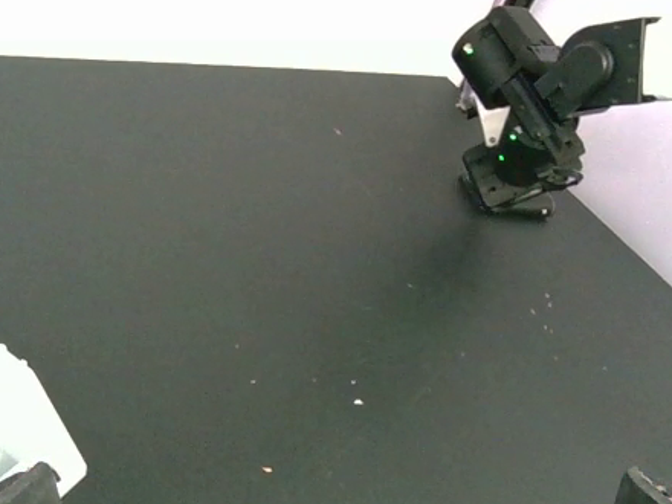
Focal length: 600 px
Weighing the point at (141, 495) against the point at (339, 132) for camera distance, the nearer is the point at (141, 495).
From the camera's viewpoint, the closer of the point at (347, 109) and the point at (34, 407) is the point at (34, 407).
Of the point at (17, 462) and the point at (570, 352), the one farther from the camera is the point at (570, 352).
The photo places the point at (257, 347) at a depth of 0.443 meters.
